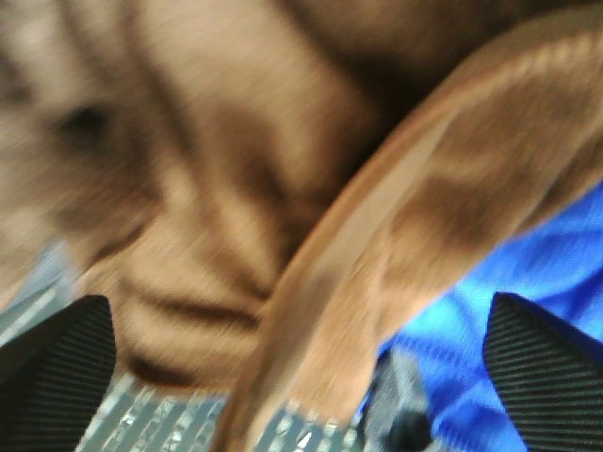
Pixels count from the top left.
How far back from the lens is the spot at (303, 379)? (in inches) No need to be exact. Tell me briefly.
From the viewpoint of this photo, the spot at (303, 379) is 7 in away.
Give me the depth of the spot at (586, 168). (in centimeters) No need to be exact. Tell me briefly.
Looking through the camera, the spot at (586, 168) is about 12 cm away.
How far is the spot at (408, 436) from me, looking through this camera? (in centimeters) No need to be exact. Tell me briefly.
Looking through the camera, the spot at (408, 436) is about 21 cm away.
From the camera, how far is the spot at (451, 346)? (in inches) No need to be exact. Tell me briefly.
The camera sees the spot at (451, 346) at a depth of 7 in.
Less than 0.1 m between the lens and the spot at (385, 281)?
nope
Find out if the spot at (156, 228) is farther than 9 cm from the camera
yep
